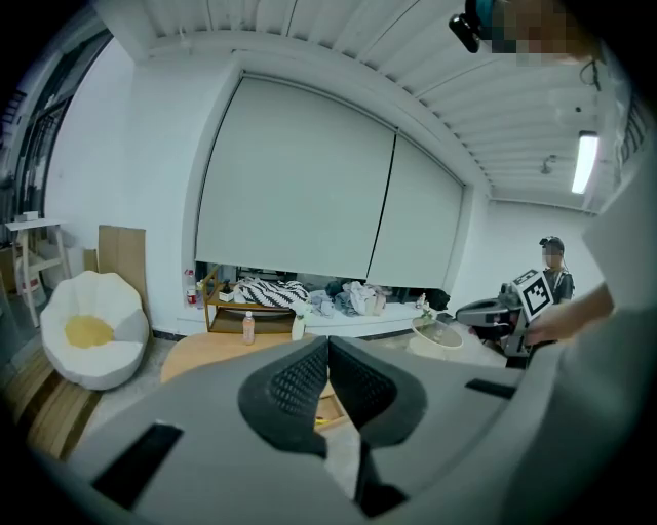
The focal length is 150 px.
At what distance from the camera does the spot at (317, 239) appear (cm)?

148.6 cm

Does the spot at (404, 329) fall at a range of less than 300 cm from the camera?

yes

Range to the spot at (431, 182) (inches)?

73.3 in

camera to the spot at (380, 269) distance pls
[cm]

184.9 cm

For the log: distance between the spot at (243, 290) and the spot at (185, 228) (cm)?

69.1 cm

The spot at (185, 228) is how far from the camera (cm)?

91.4 cm

